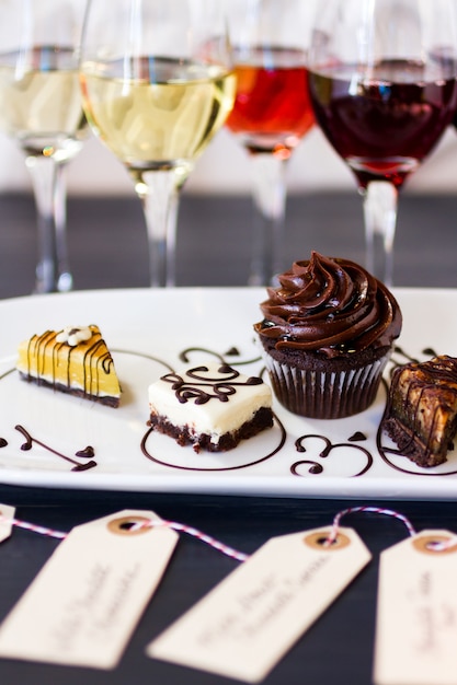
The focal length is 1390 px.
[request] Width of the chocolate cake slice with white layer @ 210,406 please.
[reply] 5.1 centimetres.
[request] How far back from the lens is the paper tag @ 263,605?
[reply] 48.2 centimetres.
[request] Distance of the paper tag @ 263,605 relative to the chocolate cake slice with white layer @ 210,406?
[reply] 11.4 centimetres.
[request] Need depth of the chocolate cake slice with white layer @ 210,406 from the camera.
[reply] 57.4 centimetres.
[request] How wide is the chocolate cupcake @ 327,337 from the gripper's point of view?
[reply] 6.0 centimetres.
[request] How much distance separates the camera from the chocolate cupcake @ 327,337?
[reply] 59.6 centimetres.
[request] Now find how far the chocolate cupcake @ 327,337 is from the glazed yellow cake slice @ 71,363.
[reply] 11.6 centimetres.
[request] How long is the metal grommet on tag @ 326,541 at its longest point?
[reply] 1.7 centimetres.
